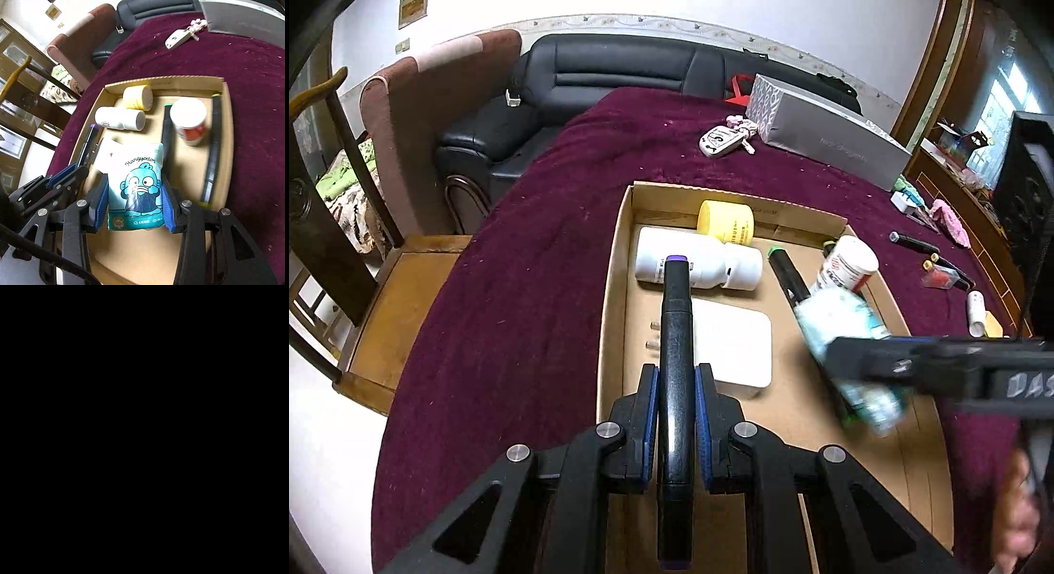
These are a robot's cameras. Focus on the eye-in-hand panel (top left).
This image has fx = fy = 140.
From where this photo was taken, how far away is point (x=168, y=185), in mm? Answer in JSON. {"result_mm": 99}
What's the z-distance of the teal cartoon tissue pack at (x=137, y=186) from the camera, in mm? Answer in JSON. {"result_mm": 100}
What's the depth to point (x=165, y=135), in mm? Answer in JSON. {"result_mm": 168}
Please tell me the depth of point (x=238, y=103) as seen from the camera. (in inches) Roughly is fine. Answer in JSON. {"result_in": 6}
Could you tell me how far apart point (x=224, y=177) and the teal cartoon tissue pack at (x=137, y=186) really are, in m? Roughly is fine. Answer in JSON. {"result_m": 0.08}
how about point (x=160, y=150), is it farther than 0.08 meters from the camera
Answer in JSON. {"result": true}
